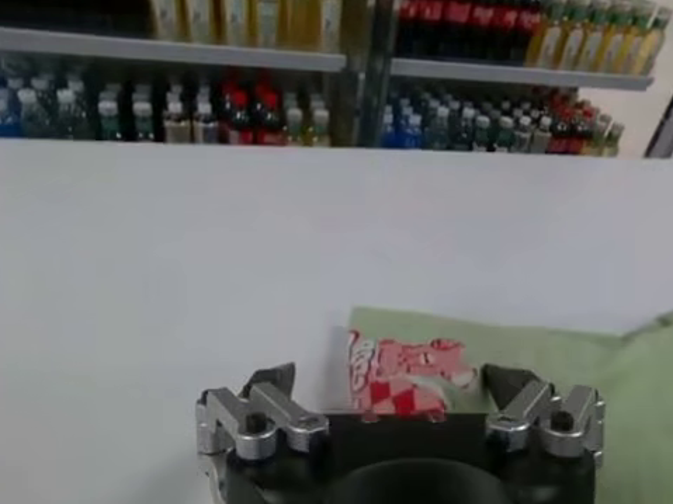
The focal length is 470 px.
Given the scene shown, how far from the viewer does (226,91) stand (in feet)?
3.860

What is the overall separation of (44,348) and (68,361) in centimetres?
1.8

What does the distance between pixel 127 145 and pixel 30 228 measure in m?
0.148

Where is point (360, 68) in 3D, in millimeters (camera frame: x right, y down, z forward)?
(58, -431, 1092)

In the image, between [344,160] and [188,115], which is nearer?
[344,160]

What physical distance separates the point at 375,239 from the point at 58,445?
254 millimetres

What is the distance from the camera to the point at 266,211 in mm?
405

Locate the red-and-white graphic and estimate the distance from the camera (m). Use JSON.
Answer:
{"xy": [401, 375], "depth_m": 0.261}

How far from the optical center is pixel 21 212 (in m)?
0.364

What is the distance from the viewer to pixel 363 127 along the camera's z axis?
1.174 metres

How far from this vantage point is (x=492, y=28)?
1195 mm

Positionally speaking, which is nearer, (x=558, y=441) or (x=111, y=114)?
(x=558, y=441)

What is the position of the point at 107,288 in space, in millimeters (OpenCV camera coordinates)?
(-148, 24, 310)

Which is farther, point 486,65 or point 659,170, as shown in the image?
point 486,65

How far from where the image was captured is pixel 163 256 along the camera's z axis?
34.2 centimetres

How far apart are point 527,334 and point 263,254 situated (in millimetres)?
201

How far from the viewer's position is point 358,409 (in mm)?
252

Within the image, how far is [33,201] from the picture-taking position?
37.7cm
